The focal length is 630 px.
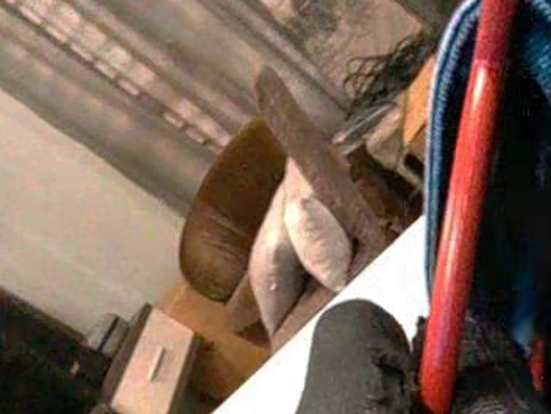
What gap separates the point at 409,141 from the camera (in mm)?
1071

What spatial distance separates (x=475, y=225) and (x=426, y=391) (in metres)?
0.020

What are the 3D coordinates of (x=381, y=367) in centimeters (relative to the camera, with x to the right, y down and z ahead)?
(1.1, 1.7, 6.6)

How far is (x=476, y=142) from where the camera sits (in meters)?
0.075

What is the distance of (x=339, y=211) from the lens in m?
1.188

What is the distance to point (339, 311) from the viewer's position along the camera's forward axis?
0.078m

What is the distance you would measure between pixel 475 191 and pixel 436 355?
0.065 feet

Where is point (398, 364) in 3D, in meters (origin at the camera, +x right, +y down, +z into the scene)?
(0.013, 0.017, 0.067)

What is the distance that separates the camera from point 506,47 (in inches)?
3.01

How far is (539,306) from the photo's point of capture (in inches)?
4.30

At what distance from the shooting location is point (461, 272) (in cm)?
6.9

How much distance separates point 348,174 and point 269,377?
1.932 ft

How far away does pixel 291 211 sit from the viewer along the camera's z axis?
4.004ft

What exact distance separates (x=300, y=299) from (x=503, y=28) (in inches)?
52.52

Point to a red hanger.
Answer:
(476,149)
